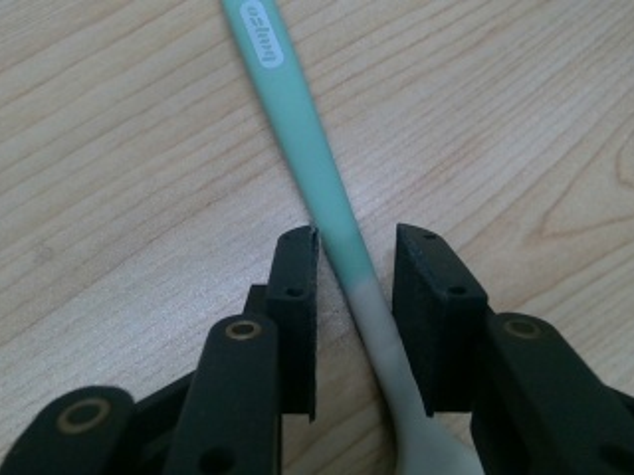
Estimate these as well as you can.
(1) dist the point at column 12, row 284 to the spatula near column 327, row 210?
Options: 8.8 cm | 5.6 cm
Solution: 8.8 cm
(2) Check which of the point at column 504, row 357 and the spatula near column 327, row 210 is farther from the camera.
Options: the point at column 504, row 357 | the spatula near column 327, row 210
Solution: the spatula near column 327, row 210
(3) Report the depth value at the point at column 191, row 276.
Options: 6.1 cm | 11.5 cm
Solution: 11.5 cm
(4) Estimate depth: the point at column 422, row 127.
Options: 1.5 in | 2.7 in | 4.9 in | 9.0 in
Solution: 4.9 in
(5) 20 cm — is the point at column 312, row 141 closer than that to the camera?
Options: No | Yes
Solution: Yes
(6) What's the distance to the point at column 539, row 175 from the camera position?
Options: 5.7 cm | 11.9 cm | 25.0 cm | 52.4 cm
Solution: 11.9 cm
